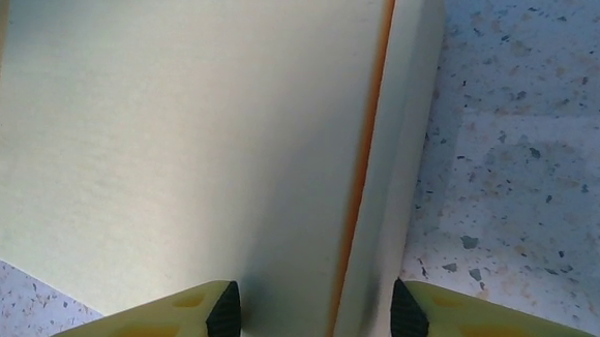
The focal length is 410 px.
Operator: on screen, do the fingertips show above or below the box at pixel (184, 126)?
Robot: below
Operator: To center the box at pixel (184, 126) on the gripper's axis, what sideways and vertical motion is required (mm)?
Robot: 34 mm left, 31 mm up
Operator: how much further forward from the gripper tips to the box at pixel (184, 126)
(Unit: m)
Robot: ~0.029 m
